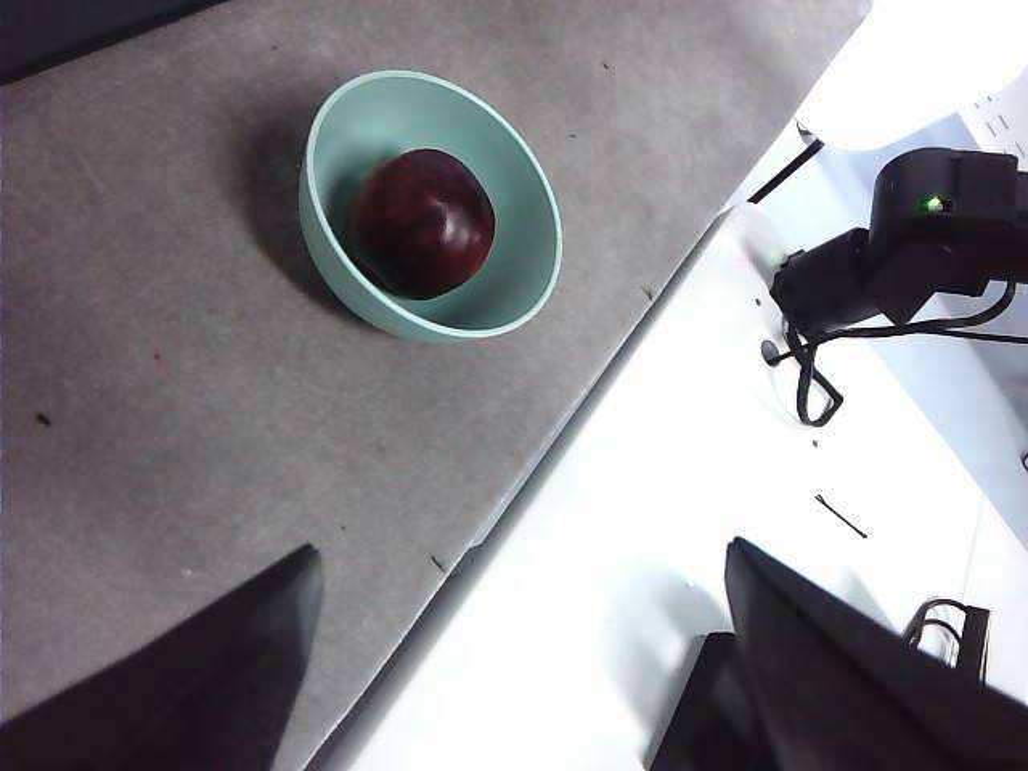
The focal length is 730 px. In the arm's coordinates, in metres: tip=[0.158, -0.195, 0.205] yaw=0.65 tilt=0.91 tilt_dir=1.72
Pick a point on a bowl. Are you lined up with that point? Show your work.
Bowl: pixel (532, 273)
Going straight down, the gripper lands at: (265, 638)
Offset right in the picture ≈ 0.086 m
Offset up in the picture ≈ 0.157 m
Picture right, in the arm's axes = (cos(yaw), sin(yaw)) = (cos(0.65), sin(0.65)) = (0.796, 0.605)
Picture up, in the arm's axes = (-sin(yaw), cos(yaw)) = (-0.605, 0.796)
Move = offset right × picture right + offset up × picture up = 0.086 × (0.796, 0.605) + 0.157 × (-0.605, 0.796) = (-0.027, 0.177) m
New position = tip + move = (0.158, -0.195) + (-0.027, 0.177) = (0.131, -0.018) m
Distance to move = √((-0.027)² + 0.177²) = 0.179 m
Lined up (within 0.02 m)? 0.179 ≥ 0.02, so no
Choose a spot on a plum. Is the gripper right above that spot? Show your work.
Plum: pixel (421, 224)
Going straight down, the gripper lands at: (265, 638)
Offset right in the picture ≈ 0.026 m
Offset up in the picture ≈ 0.156 m
Picture right, in the arm's axes = (cos(yaw), sin(yaw)) = (cos(0.65), sin(0.65)) = (0.796, 0.605)
Picture up, in the arm's axes = (-sin(yaw), cos(yaw)) = (-0.605, 0.796)
Move = offset right × picture right + offset up × picture up = 0.026 × (0.796, 0.605) + 0.156 × (-0.605, 0.796) = (-0.074, 0.140) m
New position = tip + move = (0.158, -0.195) + (-0.074, 0.140) = (0.084, -0.055) m
Distance to move = √((-0.074)² + 0.140²) = 0.158 m
Lined up (within 0.02 m)? 0.158 ≥ 0.02, so no
